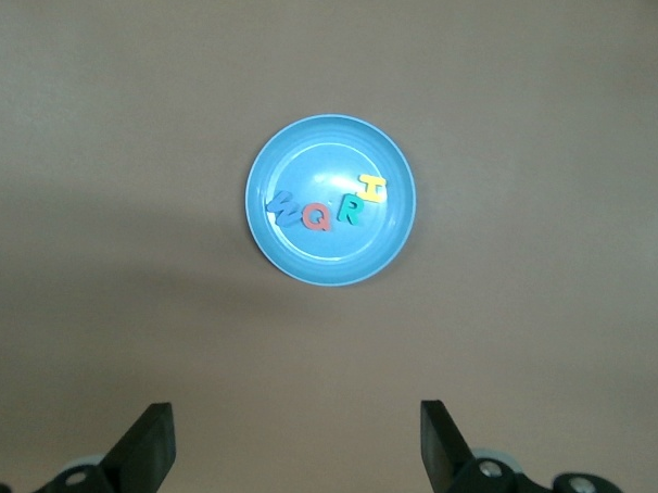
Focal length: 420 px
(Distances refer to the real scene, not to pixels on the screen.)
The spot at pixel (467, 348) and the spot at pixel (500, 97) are 0.313 meters apart.
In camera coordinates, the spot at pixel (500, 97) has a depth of 0.507 meters.
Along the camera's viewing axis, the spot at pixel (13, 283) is 0.500 meters out.
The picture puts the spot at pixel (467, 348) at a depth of 0.539 meters.
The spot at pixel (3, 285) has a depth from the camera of 0.499 meters.
